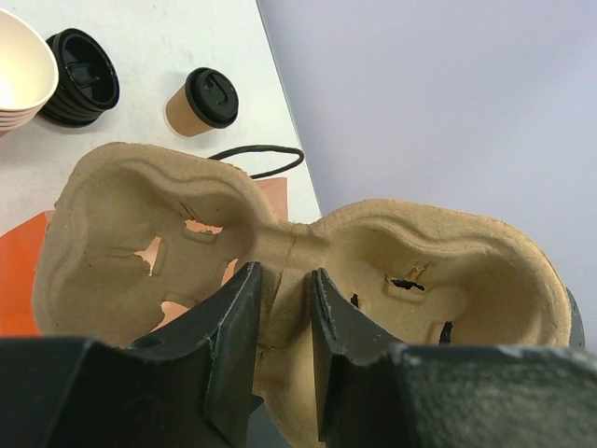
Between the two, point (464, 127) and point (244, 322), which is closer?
point (244, 322)

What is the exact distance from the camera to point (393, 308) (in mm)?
170

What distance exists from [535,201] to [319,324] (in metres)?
0.70

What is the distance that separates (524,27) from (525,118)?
141 mm

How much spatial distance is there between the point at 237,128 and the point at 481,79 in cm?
44.5

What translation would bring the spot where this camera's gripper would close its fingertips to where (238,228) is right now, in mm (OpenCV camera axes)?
(-23, -17, 27)

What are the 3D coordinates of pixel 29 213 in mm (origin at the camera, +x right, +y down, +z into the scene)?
(-305, -17, 414)

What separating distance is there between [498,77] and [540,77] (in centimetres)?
6.2

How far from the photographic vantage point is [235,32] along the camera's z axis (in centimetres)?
73.2

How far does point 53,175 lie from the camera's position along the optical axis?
17.27 inches

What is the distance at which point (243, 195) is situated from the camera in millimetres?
149

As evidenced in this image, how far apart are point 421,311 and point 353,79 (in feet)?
2.32

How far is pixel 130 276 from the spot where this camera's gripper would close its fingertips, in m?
0.09

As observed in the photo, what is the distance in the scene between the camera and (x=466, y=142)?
678 mm

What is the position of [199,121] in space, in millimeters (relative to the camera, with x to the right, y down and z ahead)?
(-140, -152, 524)

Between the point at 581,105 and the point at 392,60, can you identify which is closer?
the point at 581,105

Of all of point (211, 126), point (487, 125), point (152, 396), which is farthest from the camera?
point (487, 125)

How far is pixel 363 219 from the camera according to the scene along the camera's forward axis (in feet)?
0.46

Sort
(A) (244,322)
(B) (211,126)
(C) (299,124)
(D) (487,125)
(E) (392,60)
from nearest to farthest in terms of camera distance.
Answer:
(A) (244,322) < (B) (211,126) < (D) (487,125) < (E) (392,60) < (C) (299,124)

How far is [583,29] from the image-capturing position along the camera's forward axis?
1.787 ft

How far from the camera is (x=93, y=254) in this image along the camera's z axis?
6.68 inches

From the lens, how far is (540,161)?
61.8cm

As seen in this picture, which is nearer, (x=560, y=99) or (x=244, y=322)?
(x=244, y=322)

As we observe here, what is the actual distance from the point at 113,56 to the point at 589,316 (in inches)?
34.72

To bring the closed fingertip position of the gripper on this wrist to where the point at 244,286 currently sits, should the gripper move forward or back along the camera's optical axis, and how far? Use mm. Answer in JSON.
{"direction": "back", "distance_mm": 39}

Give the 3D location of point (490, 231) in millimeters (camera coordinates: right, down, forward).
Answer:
(71, 1, 134)

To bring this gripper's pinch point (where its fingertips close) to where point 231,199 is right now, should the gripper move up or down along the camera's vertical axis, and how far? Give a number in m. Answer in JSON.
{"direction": "up", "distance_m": 0.029}
